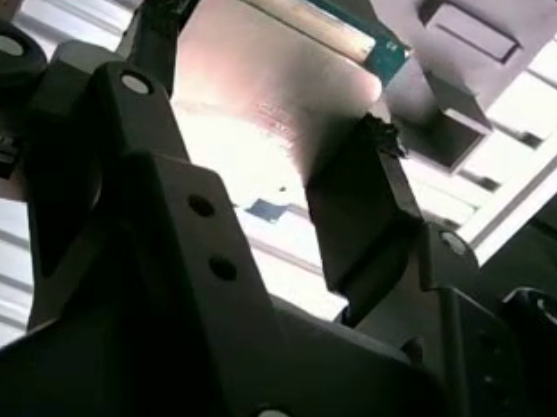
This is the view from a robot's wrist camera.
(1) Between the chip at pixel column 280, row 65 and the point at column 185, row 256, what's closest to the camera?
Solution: the point at column 185, row 256
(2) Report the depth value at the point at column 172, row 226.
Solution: 7.9 centimeters
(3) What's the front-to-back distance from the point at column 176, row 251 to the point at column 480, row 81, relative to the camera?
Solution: 35.2 centimeters
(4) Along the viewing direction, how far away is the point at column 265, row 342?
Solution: 7.3 centimeters
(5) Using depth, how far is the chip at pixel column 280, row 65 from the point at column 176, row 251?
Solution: 7.8 centimeters
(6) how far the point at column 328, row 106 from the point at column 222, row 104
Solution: 2.3 centimeters
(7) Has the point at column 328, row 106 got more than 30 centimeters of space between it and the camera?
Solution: no
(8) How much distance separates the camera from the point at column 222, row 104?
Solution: 14.6 centimeters
